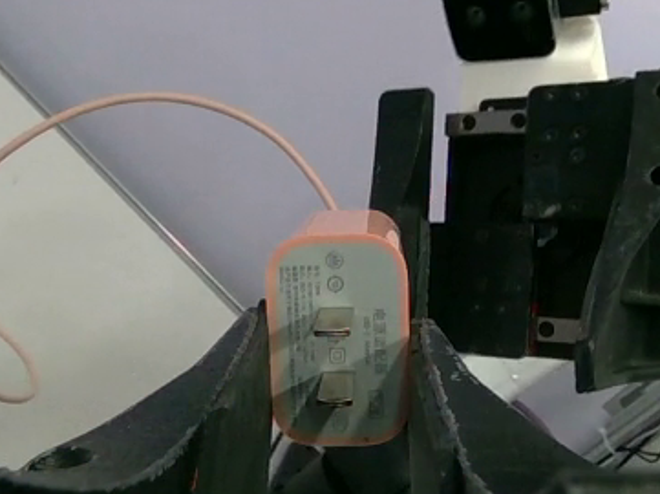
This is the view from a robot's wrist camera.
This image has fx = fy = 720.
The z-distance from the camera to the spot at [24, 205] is 64 centimeters.
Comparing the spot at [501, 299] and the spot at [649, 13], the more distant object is the spot at [649, 13].
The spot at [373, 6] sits 75 centimeters from the camera.
